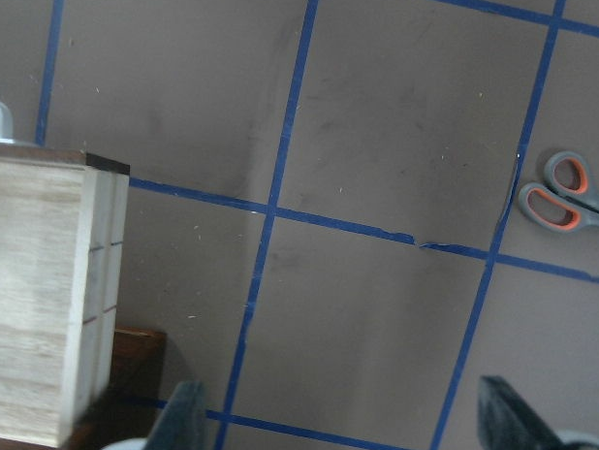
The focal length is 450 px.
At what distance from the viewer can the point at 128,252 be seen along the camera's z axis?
476mm

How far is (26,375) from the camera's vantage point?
14.22 inches

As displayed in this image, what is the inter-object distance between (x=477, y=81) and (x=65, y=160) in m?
0.379

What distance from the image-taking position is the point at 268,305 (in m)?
0.484

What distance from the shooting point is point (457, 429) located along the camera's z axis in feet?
1.657

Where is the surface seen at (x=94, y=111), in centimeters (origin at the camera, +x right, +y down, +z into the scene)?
(-20.6, -11.5, 45.5)

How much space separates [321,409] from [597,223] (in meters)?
0.357

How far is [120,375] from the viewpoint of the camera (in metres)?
0.396

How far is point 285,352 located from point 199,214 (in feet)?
0.577

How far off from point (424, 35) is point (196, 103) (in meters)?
0.236

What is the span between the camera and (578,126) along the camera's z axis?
455 mm

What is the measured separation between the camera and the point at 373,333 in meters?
0.488

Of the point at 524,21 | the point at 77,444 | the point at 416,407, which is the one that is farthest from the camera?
the point at 416,407

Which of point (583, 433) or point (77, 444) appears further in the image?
point (583, 433)

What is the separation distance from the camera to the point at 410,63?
17.58 inches

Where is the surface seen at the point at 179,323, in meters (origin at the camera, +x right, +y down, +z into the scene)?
(-0.129, 0.107, 0.487)

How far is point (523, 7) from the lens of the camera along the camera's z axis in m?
0.439

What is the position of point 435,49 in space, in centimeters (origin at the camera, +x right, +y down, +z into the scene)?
(13.5, -17.3, 44.5)

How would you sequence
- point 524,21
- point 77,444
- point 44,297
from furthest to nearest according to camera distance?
point 524,21
point 44,297
point 77,444

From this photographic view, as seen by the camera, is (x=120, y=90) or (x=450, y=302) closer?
(x=120, y=90)

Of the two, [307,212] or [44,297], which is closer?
[44,297]

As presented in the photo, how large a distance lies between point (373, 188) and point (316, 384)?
0.224 meters
